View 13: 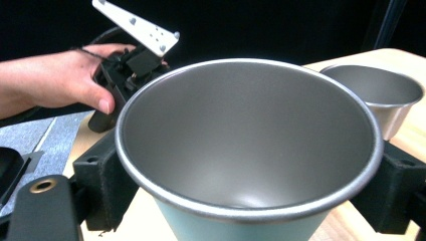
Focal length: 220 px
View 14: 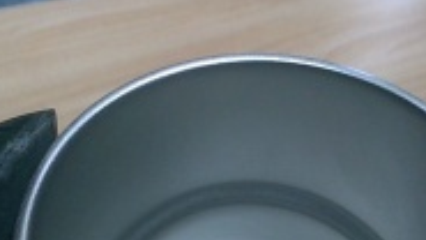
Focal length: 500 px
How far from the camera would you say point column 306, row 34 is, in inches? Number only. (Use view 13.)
44.1

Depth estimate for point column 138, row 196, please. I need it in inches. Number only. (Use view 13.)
8.5

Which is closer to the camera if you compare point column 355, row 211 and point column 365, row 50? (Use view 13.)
point column 355, row 211

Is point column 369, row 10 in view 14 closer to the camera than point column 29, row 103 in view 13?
no

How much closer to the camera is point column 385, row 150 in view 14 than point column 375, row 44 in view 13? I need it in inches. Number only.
41.1

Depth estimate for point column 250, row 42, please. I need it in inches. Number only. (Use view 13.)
41.7

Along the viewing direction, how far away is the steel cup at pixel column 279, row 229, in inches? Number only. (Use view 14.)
4.1

